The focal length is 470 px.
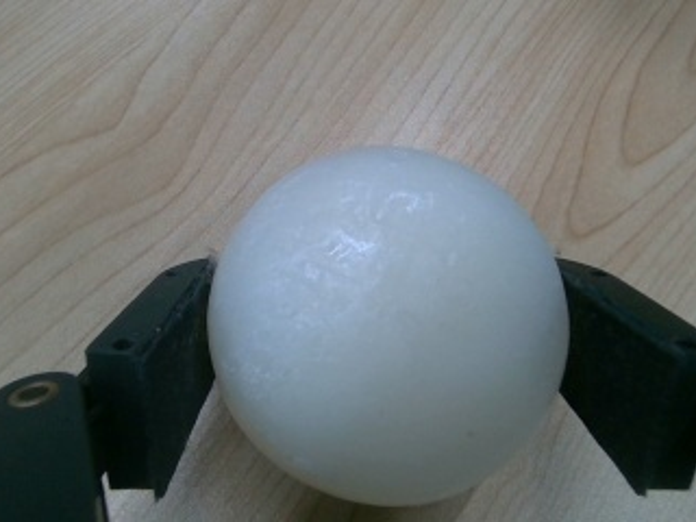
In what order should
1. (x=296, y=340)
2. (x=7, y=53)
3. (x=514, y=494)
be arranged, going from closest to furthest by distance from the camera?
(x=296, y=340)
(x=514, y=494)
(x=7, y=53)

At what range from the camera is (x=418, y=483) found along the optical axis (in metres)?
0.07

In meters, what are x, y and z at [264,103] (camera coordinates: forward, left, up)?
(0.130, 0.023, 0.044)

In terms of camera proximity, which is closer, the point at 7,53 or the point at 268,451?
the point at 268,451

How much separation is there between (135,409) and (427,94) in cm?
10.9

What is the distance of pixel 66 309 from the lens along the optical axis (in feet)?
0.36

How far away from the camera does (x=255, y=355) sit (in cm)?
6.9

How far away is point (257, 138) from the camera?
0.13 meters

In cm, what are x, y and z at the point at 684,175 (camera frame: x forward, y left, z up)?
(12.9, -9.0, 2.3)

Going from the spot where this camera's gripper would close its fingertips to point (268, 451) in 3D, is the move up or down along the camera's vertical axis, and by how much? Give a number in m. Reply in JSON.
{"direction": "down", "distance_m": 0.022}

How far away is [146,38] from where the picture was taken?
134 millimetres

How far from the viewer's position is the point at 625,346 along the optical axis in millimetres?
73

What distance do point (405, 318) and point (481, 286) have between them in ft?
0.04

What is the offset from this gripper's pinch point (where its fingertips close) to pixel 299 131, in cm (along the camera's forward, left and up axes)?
(1.5, 1.9, 4.2)

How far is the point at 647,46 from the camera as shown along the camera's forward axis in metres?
0.14

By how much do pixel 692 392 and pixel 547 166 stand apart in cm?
7.5

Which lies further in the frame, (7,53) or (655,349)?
(7,53)

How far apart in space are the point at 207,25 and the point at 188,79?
0.065 feet

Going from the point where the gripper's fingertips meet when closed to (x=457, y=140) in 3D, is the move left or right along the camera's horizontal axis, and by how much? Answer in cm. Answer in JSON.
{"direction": "right", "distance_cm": 2.4}

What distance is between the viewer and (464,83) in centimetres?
13.4

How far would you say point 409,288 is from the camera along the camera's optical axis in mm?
68

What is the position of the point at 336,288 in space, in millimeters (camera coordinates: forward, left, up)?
(69, 2, -4)

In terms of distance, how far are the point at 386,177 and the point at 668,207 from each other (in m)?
0.09

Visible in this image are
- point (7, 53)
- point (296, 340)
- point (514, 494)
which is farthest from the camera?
point (7, 53)

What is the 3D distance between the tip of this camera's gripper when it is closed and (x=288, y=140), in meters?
0.05

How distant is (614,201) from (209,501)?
12.3 cm
